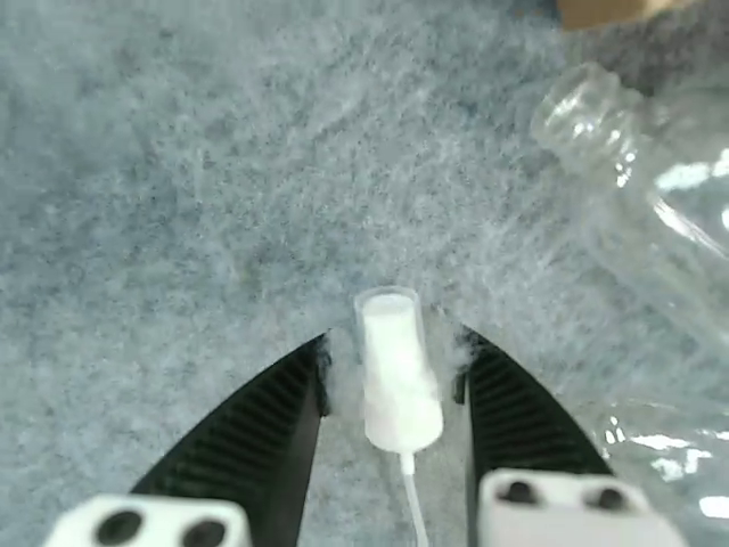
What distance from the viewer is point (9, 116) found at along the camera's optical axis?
0.127 meters

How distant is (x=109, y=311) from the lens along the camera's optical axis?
0.487ft

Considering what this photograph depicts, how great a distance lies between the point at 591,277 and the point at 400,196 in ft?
0.187

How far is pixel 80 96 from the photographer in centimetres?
12.5

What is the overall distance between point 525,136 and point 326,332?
0.075 metres

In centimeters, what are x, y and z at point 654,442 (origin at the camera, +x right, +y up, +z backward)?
(9.0, -5.3, -16.0)

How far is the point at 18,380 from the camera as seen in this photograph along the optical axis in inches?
6.26

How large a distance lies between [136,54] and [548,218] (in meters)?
0.108

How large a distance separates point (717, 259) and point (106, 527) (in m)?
0.150

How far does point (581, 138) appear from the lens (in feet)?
0.412

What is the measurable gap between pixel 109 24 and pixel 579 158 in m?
0.115

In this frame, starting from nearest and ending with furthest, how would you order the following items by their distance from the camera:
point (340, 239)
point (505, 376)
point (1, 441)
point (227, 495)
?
point (227, 495), point (505, 376), point (340, 239), point (1, 441)

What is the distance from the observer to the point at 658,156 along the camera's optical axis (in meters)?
0.127

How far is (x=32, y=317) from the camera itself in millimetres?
150

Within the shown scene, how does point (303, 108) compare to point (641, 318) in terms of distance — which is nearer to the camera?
point (303, 108)

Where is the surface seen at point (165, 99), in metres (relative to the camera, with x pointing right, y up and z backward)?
(-0.048, 0.041, -0.124)

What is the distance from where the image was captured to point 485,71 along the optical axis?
0.393ft

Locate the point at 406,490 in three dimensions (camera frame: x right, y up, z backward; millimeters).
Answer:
(14, -73, -172)

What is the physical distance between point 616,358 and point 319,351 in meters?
0.087

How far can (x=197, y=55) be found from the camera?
0.394 ft

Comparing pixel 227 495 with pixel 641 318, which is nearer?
pixel 227 495

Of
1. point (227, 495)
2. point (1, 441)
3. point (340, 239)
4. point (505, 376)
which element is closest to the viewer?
point (227, 495)

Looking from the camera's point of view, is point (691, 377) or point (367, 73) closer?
point (367, 73)
